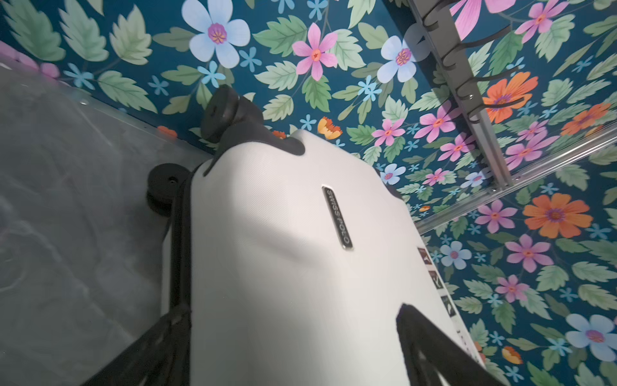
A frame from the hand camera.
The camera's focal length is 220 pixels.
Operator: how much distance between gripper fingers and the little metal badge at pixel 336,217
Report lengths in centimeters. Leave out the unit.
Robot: 11.4
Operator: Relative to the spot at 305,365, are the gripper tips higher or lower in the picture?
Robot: higher
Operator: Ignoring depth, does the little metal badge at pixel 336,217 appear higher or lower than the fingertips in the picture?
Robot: higher
